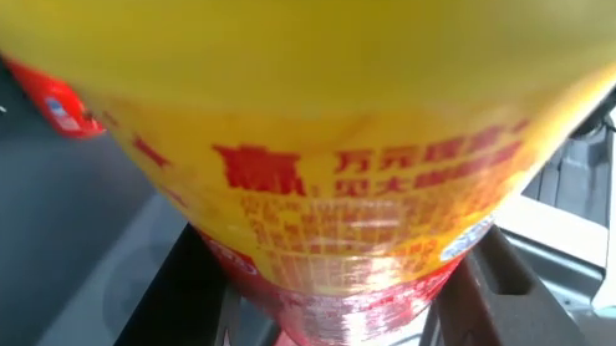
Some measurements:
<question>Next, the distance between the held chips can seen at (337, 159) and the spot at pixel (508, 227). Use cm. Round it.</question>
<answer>The distance is about 47 centimeters.</answer>
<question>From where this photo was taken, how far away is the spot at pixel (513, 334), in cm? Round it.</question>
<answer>Roughly 7 centimeters from the viewpoint.</answer>
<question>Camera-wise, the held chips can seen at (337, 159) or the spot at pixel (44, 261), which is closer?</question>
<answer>Closer: the held chips can seen at (337, 159)</answer>
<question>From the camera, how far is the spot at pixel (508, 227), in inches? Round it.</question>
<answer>18 inches.</answer>
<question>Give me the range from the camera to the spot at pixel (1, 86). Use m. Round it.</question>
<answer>Approximately 0.33 meters.</answer>
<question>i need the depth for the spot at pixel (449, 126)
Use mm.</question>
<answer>Roughly 38 millimeters.</answer>
